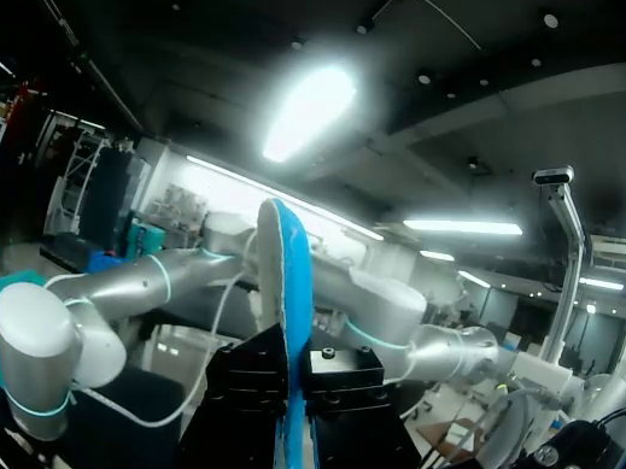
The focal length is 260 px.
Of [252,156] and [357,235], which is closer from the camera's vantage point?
[252,156]

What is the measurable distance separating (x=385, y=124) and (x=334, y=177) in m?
2.827

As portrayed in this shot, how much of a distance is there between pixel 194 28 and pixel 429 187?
4.508m

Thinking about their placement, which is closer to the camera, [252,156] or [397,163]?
[397,163]

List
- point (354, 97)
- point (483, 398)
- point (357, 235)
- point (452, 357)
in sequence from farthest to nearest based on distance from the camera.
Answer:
point (357, 235) → point (483, 398) → point (354, 97) → point (452, 357)

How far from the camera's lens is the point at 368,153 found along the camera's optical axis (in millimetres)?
3693

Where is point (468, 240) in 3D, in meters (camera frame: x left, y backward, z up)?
(-3.900, -5.528, -0.148)

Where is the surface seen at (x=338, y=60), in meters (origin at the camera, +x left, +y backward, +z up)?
(-0.300, -2.238, 1.833)

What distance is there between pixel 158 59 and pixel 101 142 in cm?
158.0

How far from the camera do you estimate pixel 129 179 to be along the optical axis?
1437 mm

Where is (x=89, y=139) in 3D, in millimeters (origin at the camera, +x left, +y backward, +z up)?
(3468, -2632, 1523)

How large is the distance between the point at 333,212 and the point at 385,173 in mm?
1999

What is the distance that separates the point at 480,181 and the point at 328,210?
3.679 metres

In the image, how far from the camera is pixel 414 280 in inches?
281.92

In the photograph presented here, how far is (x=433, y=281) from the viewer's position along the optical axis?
6845 millimetres

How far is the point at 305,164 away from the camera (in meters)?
5.323

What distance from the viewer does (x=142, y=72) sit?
9.755ft

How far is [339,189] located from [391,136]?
344.4cm

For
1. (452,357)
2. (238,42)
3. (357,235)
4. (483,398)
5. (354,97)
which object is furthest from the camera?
(357,235)

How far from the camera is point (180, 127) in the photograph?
5334 millimetres

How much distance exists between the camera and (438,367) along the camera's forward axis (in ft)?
1.407

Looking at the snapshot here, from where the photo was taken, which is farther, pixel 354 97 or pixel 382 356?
pixel 354 97

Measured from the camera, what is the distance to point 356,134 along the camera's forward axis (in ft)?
11.577
